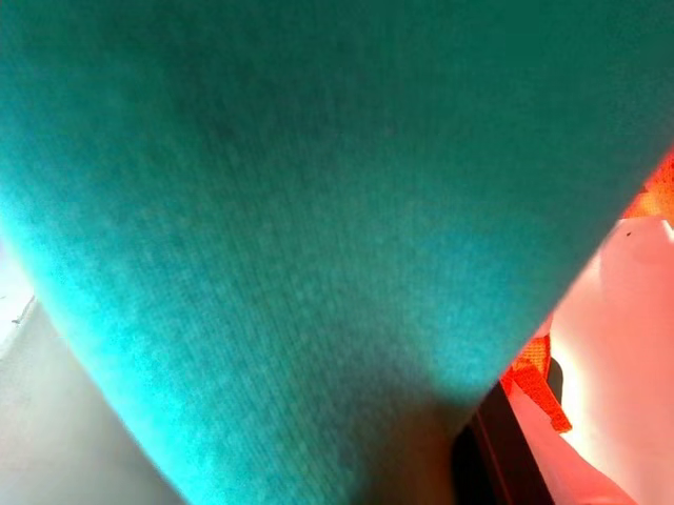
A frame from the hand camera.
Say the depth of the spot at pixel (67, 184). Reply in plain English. The range from the camera to the spot at pixel (67, 184) is 0.050 m.
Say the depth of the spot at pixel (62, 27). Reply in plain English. The range from the camera to the spot at pixel (62, 27) is 0.044 m.
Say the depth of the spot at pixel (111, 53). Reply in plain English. The range from the camera to the spot at pixel (111, 53) is 0.046 m.
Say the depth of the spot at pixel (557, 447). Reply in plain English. The range from the camera to the spot at pixel (557, 447) is 0.075 m.
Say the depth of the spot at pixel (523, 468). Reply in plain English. The range from the camera to the spot at pixel (523, 468) is 0.061 m.
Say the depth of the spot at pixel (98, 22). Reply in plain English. The range from the camera to the spot at pixel (98, 22) is 0.044 m.
